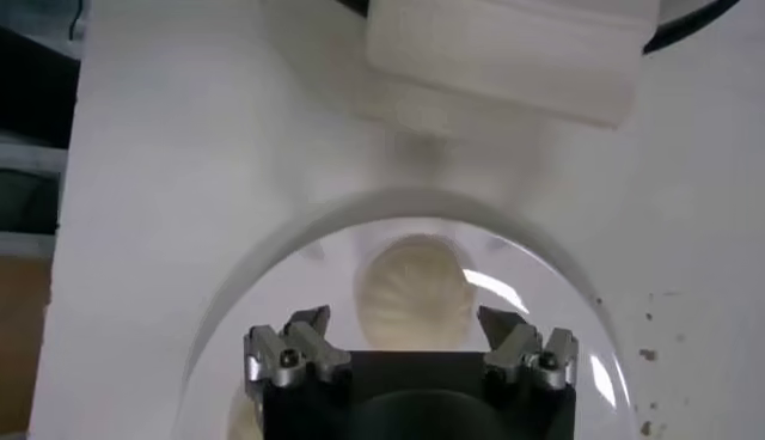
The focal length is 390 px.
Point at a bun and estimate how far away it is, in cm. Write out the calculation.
Position in the image: (416, 293)
Opposite edges: (354, 291), (475, 291)
Apparent size = 475 - 354 = 121 px
Physical size ~ 8.8 cm
Distance from the camera = focal length * physical size / apparent size = 390 * 8.8 / 121 = 28.4 cm
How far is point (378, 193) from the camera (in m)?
0.296
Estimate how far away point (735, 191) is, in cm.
32.3
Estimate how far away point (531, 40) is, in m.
0.098
